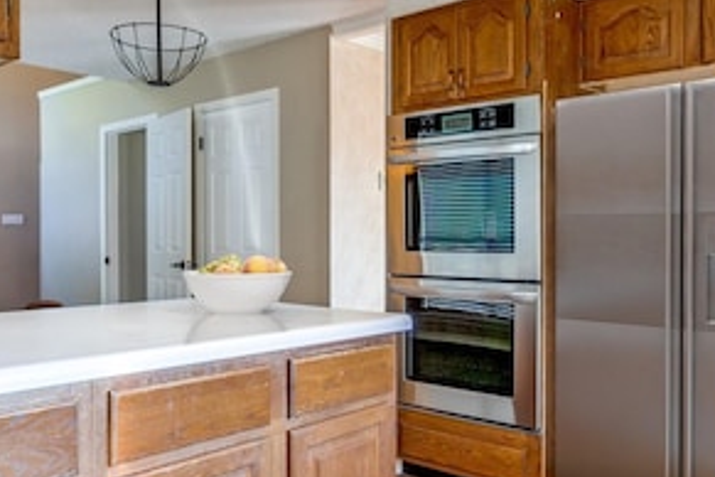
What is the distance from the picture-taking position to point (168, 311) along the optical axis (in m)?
2.11

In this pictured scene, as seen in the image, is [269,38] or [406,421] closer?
[406,421]

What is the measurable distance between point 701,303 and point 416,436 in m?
1.46

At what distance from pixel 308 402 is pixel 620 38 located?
219cm

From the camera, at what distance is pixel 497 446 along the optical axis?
118 inches

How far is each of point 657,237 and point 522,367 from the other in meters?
0.77

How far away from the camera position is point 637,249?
2.61 meters

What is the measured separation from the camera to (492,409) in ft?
9.89

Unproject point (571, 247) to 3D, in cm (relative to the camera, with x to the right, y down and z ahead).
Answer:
(87, 4, 280)

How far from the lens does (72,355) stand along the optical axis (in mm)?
1317

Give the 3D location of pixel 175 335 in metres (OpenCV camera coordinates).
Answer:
(-0.42, 0.23, 1.60)

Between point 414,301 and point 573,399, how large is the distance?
34.7 inches

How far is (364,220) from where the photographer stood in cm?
475

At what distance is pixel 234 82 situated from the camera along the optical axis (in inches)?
207

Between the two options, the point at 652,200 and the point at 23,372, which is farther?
the point at 652,200

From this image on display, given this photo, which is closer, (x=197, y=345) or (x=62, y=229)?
(x=197, y=345)

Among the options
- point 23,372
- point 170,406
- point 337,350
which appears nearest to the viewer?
point 23,372

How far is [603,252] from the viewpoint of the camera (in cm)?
271

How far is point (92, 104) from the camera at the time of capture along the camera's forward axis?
6.75 metres

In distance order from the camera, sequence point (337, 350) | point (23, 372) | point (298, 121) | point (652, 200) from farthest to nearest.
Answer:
point (298, 121) → point (652, 200) → point (337, 350) → point (23, 372)

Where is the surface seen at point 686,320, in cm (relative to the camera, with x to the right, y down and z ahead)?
(119, 30, 248)

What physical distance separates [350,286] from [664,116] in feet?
8.38

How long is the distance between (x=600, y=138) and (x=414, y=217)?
96cm
